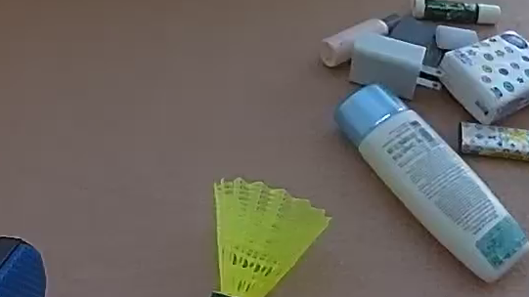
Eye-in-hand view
Question: Starting a slow upward pan at the bottom of the picture, which would a viewer see before the other: the white bottle at pixel (402, 148) or the yellow shuttlecock?
Answer: The yellow shuttlecock.

Question: Coming at the white bottle at pixel (402, 148) from the same side as the yellow shuttlecock: is that the right or left in the camera image?
Answer: Left.

Question: Looking at a see-through print of this image from behind, is the white bottle at pixel (402, 148) to the right or left of the yellow shuttlecock?
Answer: Left.

